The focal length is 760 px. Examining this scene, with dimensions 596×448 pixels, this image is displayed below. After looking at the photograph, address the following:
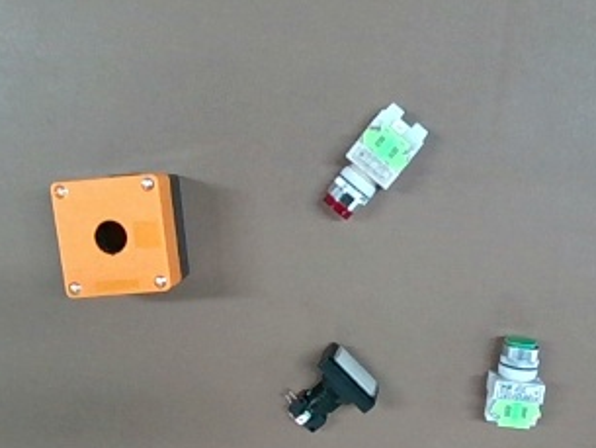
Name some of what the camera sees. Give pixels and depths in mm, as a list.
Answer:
- red button (374,163): 524 mm

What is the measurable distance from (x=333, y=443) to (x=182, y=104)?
27.5 centimetres

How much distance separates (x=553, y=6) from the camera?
21.07 inches

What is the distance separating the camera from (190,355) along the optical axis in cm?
57.2

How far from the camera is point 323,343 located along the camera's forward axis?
565mm

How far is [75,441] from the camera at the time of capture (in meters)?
0.584

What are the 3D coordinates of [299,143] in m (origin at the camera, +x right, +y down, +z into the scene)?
(0.002, -0.056, 0.554)

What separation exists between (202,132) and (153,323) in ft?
0.480

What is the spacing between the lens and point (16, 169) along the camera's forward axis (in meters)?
0.568

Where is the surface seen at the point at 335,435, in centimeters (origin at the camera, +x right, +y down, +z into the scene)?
(2.9, 16.3, 57.1)

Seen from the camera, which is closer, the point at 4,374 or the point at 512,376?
the point at 512,376

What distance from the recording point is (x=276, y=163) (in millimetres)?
556

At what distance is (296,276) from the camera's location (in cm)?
56.2

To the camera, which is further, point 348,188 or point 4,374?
point 4,374

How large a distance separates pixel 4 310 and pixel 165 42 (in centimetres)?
23.2

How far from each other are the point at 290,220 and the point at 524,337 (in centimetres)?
19.5

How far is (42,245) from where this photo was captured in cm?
57.2

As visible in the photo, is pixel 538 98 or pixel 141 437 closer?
pixel 538 98
